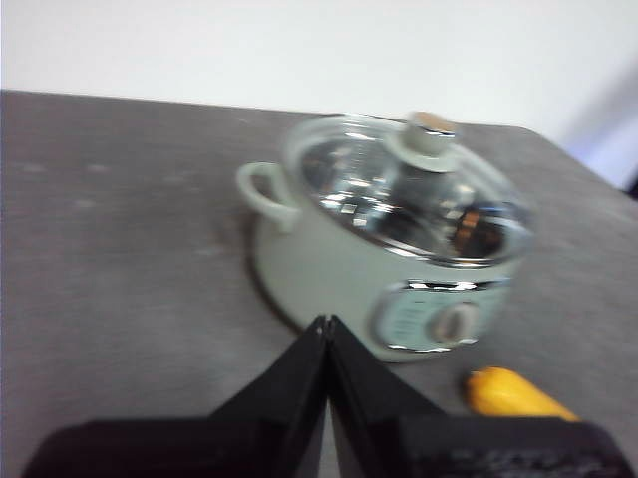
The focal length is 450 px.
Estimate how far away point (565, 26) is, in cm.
93.4
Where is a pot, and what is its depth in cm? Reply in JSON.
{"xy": [342, 229], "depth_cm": 33.4}
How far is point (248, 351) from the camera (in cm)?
39.0
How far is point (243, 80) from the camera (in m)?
0.75
